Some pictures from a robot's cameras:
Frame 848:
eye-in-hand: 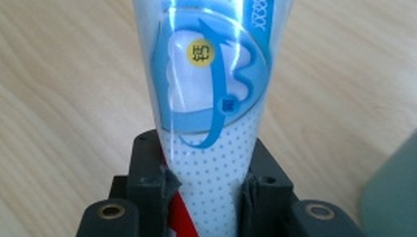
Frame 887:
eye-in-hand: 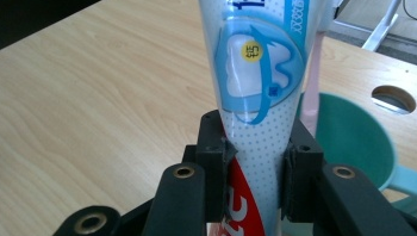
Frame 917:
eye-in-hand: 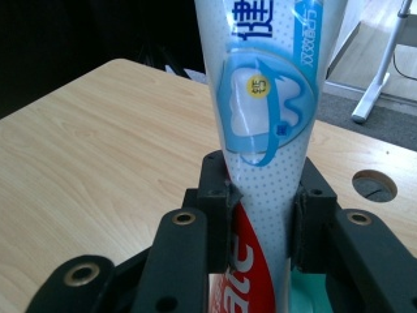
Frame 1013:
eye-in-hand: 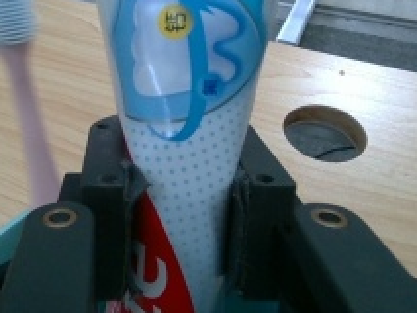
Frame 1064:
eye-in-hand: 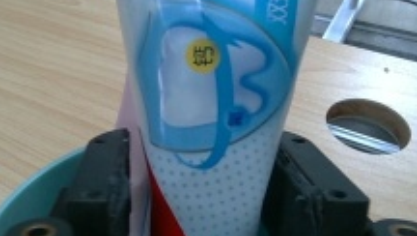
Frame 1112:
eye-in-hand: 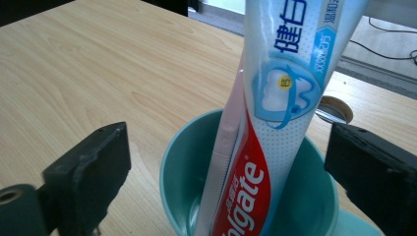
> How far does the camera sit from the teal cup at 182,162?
13.4 centimetres
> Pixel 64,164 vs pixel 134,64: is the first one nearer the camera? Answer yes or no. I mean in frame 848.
yes
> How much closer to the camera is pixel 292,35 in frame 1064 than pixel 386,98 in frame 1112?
22.0 centimetres
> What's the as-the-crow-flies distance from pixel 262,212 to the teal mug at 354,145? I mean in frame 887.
15.2 centimetres
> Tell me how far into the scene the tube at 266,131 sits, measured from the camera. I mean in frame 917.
6.5 centimetres
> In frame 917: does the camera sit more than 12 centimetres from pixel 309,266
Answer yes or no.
no
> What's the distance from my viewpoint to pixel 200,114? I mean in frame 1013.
6.9 centimetres
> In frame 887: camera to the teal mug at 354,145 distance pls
19.1 centimetres
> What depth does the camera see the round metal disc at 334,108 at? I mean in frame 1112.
28.9 centimetres
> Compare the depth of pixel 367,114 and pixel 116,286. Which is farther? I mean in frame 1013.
pixel 367,114
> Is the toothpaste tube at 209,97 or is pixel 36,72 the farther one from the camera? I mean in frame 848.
pixel 36,72
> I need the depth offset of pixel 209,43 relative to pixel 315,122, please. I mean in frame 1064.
-21.0 centimetres
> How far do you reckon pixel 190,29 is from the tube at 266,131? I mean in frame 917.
143.2 centimetres
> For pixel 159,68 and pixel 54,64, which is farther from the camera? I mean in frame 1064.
pixel 54,64
